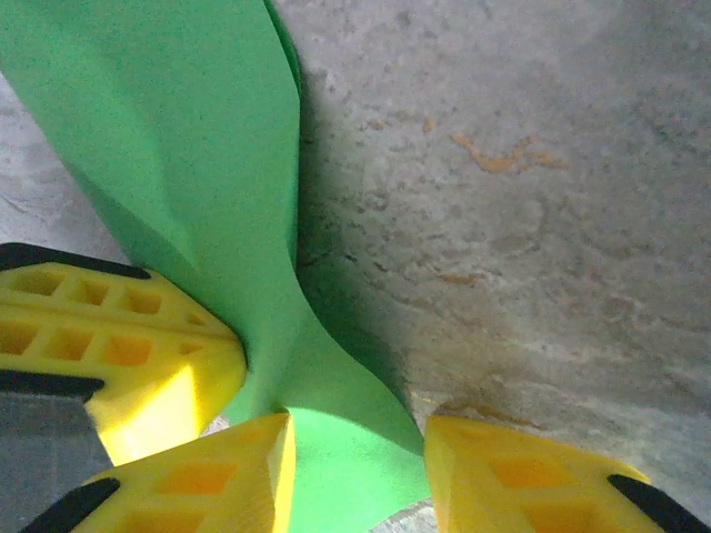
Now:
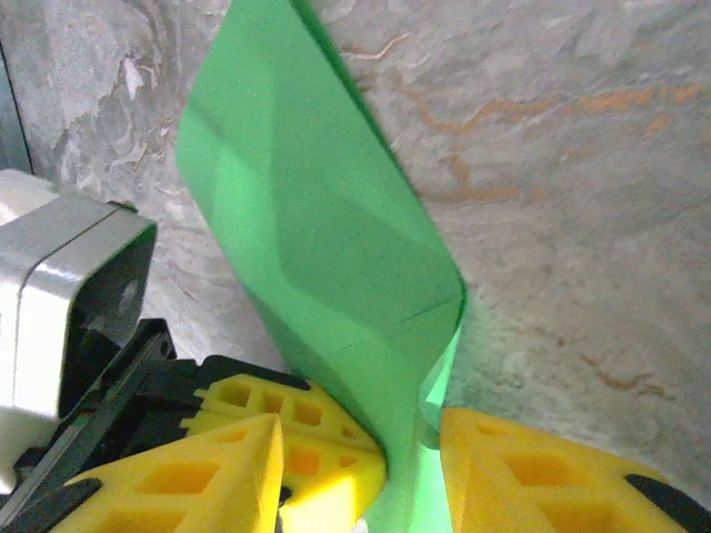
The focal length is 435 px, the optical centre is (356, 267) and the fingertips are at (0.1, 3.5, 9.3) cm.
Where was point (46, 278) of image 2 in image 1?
out of view
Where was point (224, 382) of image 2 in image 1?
[24, 270]
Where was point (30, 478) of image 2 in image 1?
out of view
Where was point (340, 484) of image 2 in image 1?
[176, 372]
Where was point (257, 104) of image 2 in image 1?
out of view
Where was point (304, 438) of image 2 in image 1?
[133, 326]
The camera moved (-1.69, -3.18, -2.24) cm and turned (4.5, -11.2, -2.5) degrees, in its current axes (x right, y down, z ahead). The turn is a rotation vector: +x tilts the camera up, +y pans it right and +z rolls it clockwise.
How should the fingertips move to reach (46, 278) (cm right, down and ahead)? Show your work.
In image 1: out of view, so can't triangulate
Depth by eye ≈ 8.5 cm
Right of the camera = (x − centre x) × depth ÷ focal length = (46 − 356) × 8.5 ÷ 435 = -6.1 cm
Down from the camera = (y − centre y) × depth ÷ focal length = (278 − 267) × 8.5 ÷ 435 = 0.2 cm
From the fingertips = (right, down, depth) − fingertips = (-6.1, 0.2, 8.5) − (0.1, 3.5, 9.3) = (-6.2, -3.3, -0.8) cm
If I closed now, would that point be between the fingertips? no
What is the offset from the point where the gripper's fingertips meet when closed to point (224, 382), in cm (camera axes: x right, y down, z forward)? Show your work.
In image 1: (24, 270)
Lens distortion: small
Without the rotation = (24, 270) rotated by (-4.5, 11.2, 2.5) degrees = (141, 291)
Shift in y = 291 − 382 = -91 px
Pixels from centre = 291 − 267 = 24 px
Depth = (focal length × move down − pixels from centre × move ahead) ÷ shift = (435 × (-3.18) − 24 × (-2.24)) ÷ (-91) = (-1383.3 − (-53.76)) ÷ (-91) = -1329.54 ÷ (-91) = 14.6 cm
Right of the camera = (x − centre x) × depth ÷ focal length = (224 − 356) × 14.6 ÷ 435 = -4.4 cm
Down from the camera = (y − centre y) × depth ÷ focal length = (382 − 267) × 14.6 ÷ 435 = 3.9 cm
From the fingertips = (right, down, depth) − fingertips = (-4.4, 3.9, 14.6) − (0.1, 3.5, 9.3) = (-4.5, 0.4, 5.3) cm
If I closed now, would that point be between the fingertips? no
